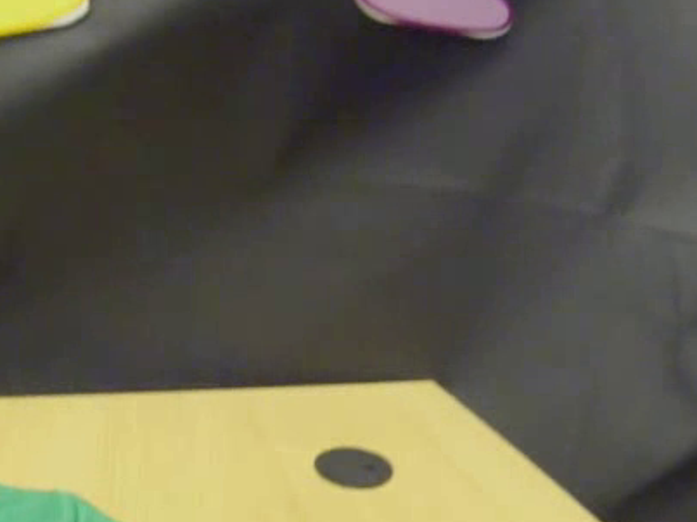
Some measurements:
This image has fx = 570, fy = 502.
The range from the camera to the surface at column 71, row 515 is 9.8 in.
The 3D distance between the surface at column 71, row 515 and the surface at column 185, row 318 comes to 9.4 in.
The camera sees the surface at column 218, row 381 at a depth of 19.1 in.
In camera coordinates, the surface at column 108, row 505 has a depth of 10.8 in.
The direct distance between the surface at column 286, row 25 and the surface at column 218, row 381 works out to 14.4 in.
